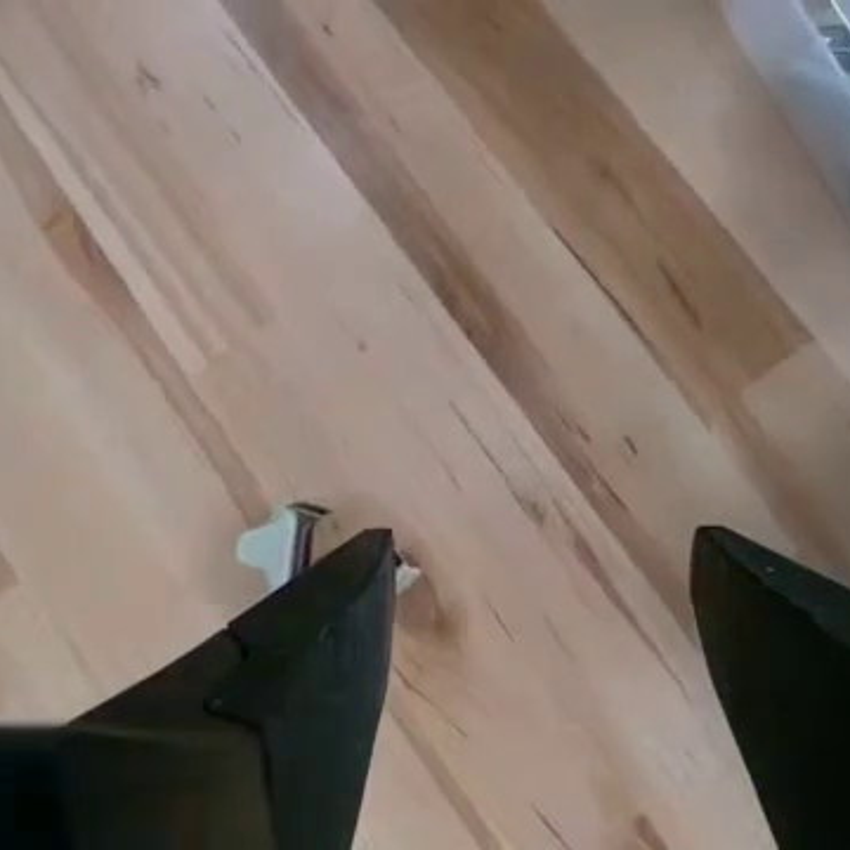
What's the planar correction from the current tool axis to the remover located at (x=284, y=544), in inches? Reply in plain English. To center the remover located at (x=284, y=544) on the tool axis, the gripper moves 2.9 inches left and 2.5 inches down.
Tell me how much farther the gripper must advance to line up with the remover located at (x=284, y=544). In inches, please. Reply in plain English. Around 4.4 inches forward.
